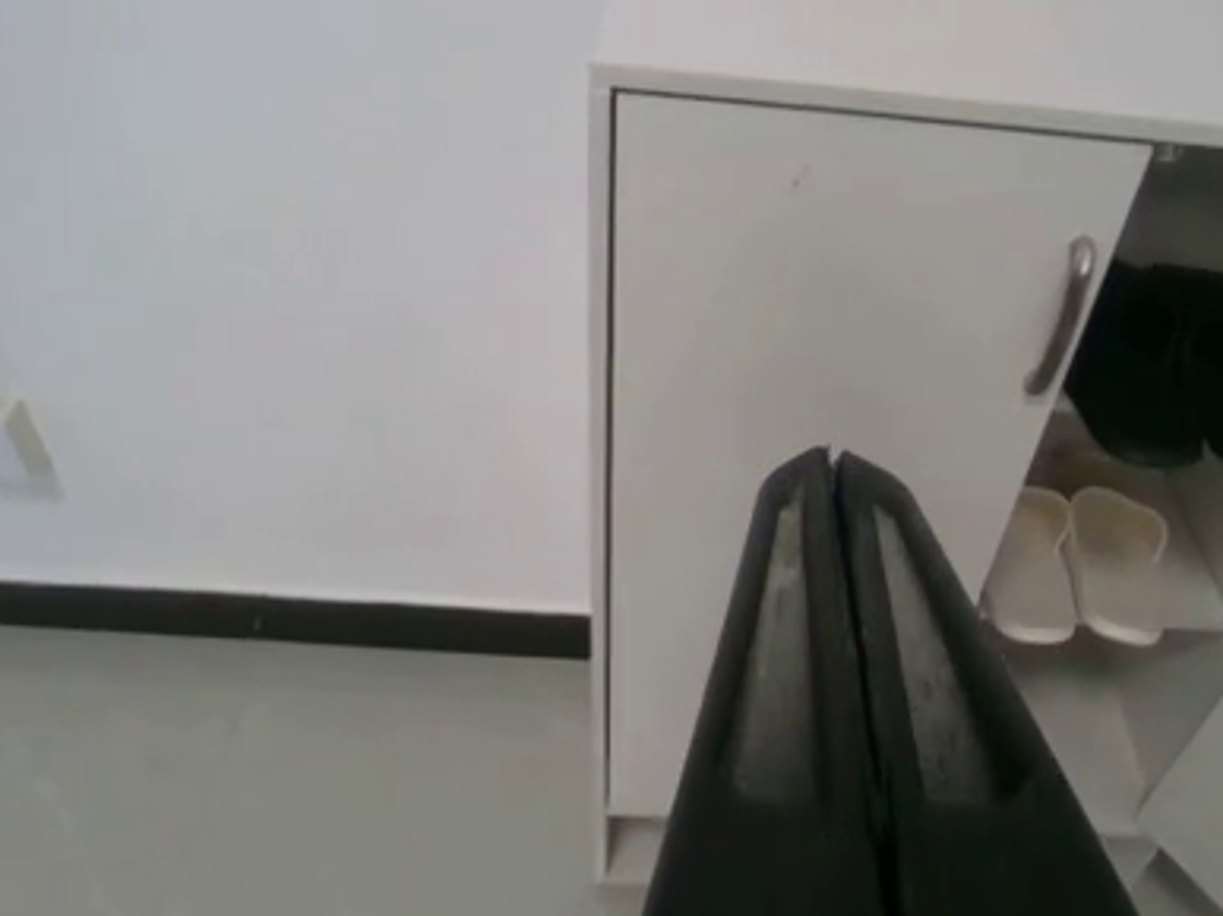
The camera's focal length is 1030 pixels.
How far should the jaws open to grab the white slipper at <1120, 529>? Measure in centimeters. Digits only. 7.8
Please tell me the depth of the metal handle as seen from the camera. Measure in centimeters. Digits only. 57.3
What is the distance between the camera and the white slipper at <1120, 529>? Measure in centimeters. Digits only. 90.5
